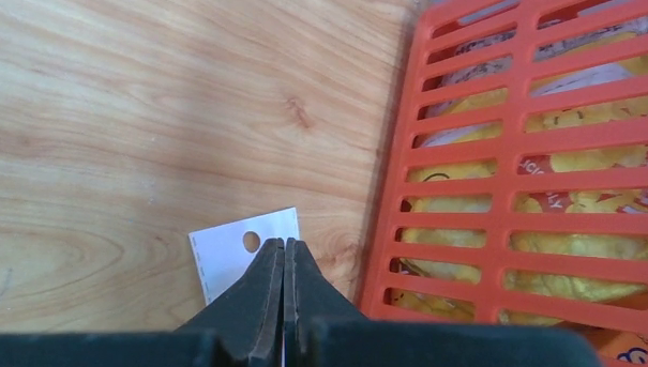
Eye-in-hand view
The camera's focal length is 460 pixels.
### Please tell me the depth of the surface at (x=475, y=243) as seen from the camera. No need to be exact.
7 inches

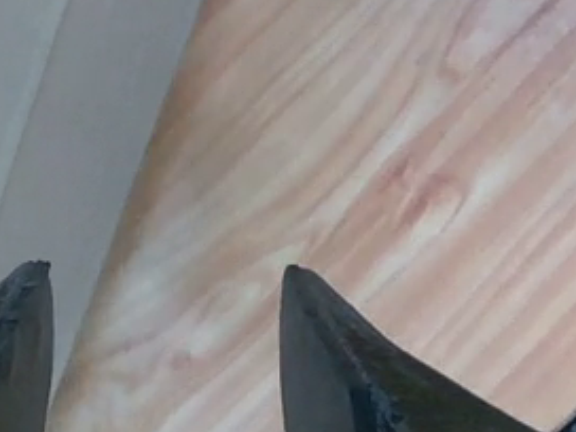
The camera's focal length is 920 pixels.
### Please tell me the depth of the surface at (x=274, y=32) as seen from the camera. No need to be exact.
8 inches

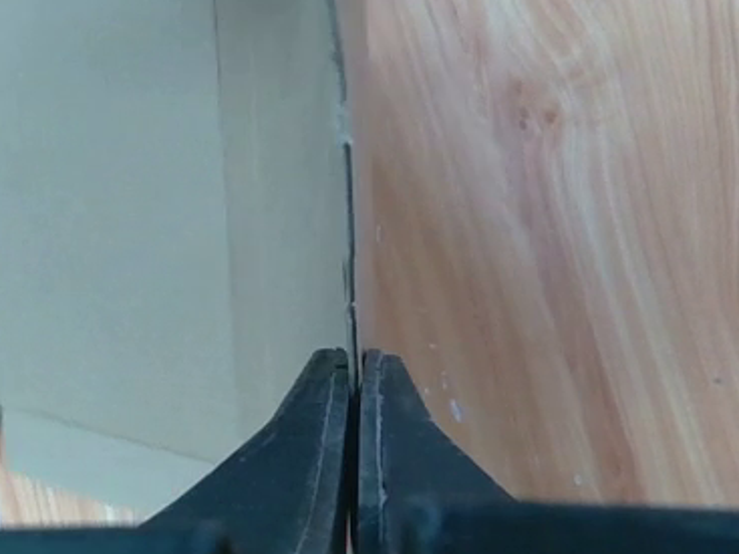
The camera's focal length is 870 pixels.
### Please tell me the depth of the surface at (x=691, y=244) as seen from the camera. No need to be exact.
13 inches

